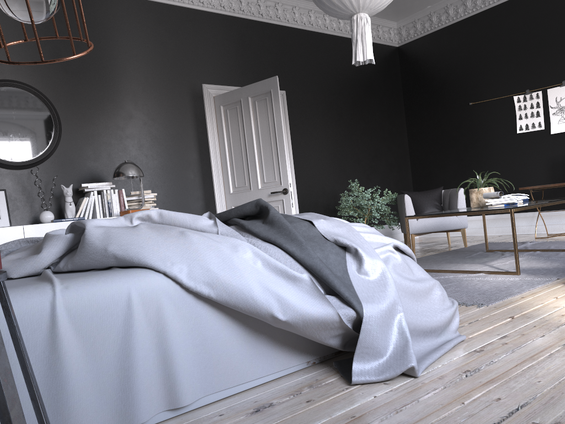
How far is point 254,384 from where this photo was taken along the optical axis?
2102 mm

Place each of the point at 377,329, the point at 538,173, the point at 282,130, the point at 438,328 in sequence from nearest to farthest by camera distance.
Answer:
the point at 377,329
the point at 438,328
the point at 282,130
the point at 538,173

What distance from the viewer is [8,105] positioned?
16.4 feet

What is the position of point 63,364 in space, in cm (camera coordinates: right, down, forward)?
(-72, 47, 162)

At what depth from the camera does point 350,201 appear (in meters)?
7.27

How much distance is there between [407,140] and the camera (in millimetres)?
9005

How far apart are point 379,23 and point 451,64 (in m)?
1.46

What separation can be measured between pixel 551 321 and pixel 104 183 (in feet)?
14.3

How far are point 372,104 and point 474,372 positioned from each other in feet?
23.0

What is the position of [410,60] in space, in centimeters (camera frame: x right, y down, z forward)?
(230, -290, 879)

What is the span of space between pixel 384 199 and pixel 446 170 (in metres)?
2.10

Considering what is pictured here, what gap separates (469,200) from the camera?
8.16 m

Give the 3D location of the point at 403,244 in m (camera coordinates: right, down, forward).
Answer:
(0.64, 0.12, 2.57)

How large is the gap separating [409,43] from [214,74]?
4.06 meters

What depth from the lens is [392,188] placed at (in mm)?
8657

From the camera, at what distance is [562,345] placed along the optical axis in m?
2.21

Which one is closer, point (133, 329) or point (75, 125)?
point (133, 329)

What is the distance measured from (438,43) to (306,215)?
6.87 metres

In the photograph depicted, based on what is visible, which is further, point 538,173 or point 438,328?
point 538,173

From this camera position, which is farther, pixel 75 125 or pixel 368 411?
pixel 75 125

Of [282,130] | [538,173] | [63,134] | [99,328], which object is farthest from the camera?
[538,173]

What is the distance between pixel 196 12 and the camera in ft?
21.1

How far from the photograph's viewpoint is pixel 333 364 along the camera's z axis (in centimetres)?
225
